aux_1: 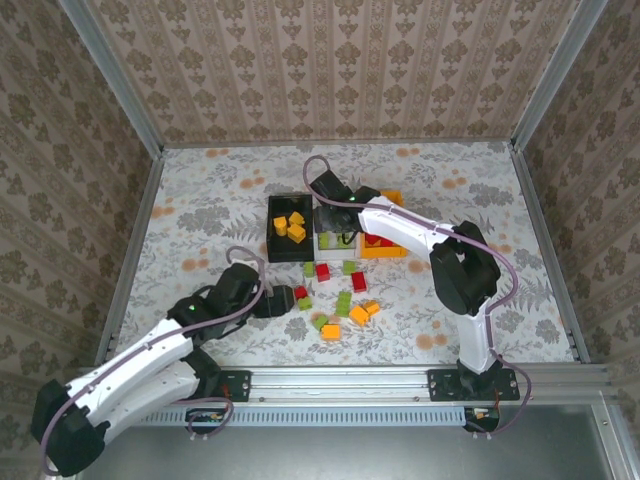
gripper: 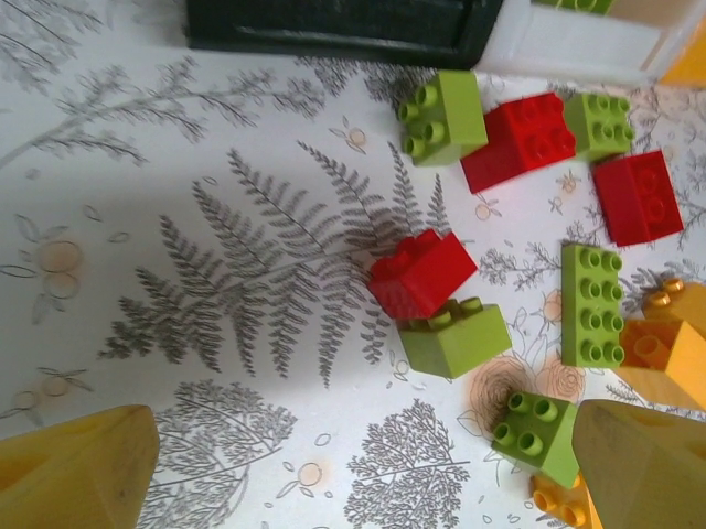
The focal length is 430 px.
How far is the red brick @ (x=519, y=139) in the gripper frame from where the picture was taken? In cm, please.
It's 18 centimetres away.

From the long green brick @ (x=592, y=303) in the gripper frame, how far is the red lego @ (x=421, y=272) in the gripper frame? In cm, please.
roughly 12 centimetres

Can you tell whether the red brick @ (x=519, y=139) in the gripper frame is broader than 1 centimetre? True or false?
true

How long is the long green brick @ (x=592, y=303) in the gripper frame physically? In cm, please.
I'd guess 6 centimetres.

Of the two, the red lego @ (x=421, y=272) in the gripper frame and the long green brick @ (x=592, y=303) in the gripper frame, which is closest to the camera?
Closer: the red lego

